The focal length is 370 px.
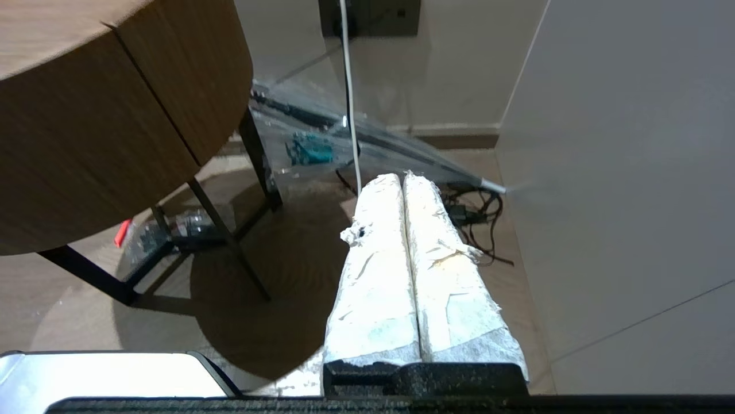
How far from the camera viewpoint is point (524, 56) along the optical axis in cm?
72.5

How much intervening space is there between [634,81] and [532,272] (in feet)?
1.368

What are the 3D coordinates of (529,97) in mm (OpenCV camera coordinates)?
(321, -221, 725)

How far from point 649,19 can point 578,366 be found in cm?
49.1

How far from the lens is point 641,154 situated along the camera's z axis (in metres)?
0.422

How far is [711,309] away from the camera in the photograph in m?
0.340

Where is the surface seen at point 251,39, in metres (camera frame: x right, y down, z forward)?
(-0.212, -0.310, 0.670)

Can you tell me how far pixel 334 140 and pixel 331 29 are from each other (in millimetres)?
210

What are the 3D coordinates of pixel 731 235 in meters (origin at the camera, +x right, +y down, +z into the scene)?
(0.320, 0.023, 0.318)

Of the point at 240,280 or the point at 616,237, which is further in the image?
the point at 240,280

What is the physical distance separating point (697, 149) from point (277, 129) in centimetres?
65.8

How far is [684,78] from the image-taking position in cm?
36.0

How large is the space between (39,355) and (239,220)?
42.7 cm

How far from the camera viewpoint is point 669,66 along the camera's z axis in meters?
0.378

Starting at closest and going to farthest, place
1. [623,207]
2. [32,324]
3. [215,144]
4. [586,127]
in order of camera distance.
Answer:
[215,144], [623,207], [586,127], [32,324]

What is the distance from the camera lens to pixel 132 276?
706mm

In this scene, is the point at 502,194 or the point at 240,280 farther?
the point at 502,194

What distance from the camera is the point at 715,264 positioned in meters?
0.334

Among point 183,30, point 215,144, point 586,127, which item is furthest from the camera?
point 586,127

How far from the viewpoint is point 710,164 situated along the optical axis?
33.5 centimetres

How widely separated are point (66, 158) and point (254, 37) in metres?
0.488

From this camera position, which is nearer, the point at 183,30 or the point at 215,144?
the point at 183,30

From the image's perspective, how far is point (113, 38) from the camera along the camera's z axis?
24.1cm
